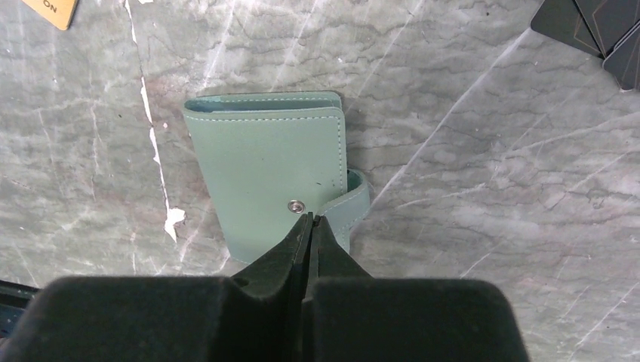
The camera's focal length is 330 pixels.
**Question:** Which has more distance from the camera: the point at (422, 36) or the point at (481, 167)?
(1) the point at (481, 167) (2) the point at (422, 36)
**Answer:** 1

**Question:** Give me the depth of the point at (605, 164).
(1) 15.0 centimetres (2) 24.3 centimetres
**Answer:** 1

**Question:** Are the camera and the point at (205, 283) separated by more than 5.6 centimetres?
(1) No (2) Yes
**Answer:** 1

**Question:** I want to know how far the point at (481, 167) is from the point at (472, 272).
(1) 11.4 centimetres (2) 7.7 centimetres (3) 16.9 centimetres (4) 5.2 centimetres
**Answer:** 2

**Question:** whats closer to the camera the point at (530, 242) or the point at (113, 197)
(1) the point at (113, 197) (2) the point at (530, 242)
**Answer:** 2

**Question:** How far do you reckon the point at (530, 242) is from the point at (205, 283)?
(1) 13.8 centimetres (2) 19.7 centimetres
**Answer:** 2

